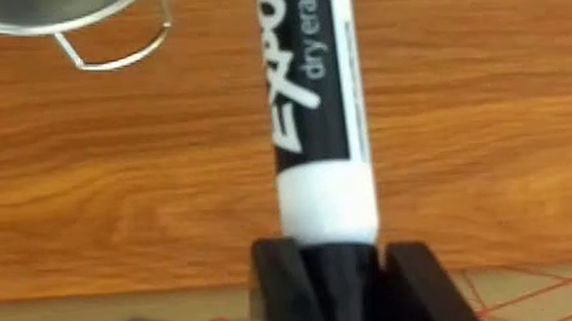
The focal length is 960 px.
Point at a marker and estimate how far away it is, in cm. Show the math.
Location: (307, 32)
Opposite edges: (266, 83), (359, 72)
Size in pixels = sqrt((359 - 266)^2 + (83 - 72)^2) = 94 px
Physical size ≈ 1.7 cm
Distance from the camera = focal length * physical size / size in pixels = 960 * 1.7 / 94 = 17.4 cm
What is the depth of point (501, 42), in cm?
39.2
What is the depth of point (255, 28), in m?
0.375
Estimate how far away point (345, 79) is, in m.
0.173
